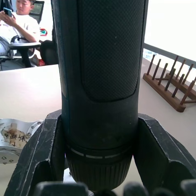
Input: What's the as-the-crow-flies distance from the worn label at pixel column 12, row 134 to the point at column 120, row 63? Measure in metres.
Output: 0.203 metres
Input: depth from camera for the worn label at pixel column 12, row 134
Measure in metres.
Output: 0.208 metres
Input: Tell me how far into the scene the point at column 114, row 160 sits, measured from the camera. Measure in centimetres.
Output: 7.9 centimetres
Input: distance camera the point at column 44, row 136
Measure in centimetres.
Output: 6.6 centimetres
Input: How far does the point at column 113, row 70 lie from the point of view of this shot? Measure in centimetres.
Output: 6.1 centimetres
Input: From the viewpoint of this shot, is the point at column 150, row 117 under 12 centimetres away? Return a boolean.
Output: true
